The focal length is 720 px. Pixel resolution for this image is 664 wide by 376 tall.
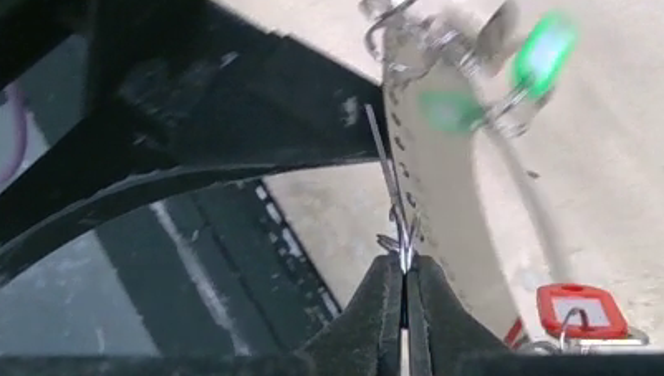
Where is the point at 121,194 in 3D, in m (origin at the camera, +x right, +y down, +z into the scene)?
(-0.051, 0.001, 0.186)

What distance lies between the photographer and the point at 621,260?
1.302ft

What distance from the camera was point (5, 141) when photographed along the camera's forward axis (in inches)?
20.00

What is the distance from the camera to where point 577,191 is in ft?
1.322

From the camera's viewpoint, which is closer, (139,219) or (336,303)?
(336,303)

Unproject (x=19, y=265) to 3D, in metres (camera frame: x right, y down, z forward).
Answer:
(-0.072, 0.017, 0.178)

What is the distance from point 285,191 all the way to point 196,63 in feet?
0.832

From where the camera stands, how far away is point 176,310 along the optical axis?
47.0cm

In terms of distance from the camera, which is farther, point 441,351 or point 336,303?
point 336,303

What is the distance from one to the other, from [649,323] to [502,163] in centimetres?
12.1

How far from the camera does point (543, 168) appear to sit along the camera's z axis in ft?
1.339

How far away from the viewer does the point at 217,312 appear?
0.463 metres

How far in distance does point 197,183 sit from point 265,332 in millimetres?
273

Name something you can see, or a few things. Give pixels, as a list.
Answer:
- red tag (578,312)

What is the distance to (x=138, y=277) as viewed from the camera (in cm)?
47.7

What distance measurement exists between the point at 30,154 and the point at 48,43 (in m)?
0.349

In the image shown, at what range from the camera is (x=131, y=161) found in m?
0.185

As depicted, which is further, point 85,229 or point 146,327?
point 146,327
